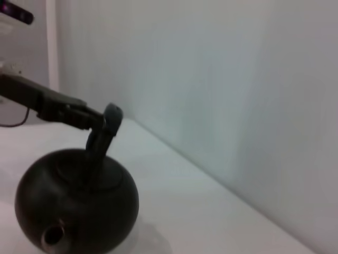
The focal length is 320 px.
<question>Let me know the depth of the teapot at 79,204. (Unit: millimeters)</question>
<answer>approximately 304 millimeters</answer>
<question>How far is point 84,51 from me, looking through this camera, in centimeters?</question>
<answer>approximately 103.2 centimeters</answer>
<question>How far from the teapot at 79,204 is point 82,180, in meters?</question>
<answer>approximately 0.024 meters</answer>
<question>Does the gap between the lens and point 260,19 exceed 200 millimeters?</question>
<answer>yes</answer>
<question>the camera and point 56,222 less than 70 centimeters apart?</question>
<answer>yes</answer>
